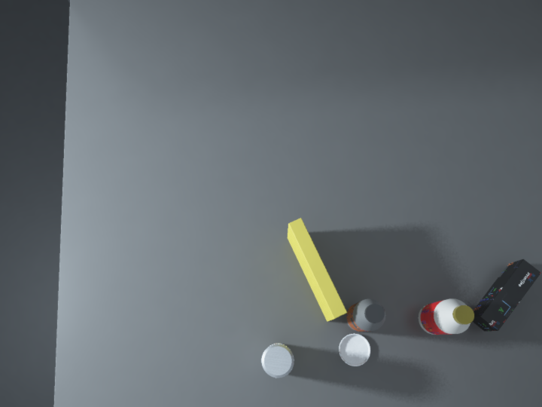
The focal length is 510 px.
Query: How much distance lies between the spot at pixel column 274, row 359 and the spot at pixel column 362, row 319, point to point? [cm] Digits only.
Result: 15.9
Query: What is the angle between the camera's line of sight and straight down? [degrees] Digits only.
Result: 15
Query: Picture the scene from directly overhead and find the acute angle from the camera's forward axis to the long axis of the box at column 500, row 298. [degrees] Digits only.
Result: 44
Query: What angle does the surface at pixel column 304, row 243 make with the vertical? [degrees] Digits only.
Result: 90
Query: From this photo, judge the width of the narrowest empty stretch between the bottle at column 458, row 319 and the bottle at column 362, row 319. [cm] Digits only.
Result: 8.5
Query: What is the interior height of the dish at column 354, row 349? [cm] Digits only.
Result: 0.7
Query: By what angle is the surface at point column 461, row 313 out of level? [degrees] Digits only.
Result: 0
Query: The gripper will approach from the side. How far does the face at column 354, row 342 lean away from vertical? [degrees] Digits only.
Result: 90
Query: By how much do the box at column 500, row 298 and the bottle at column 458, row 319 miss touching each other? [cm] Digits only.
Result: 3.5
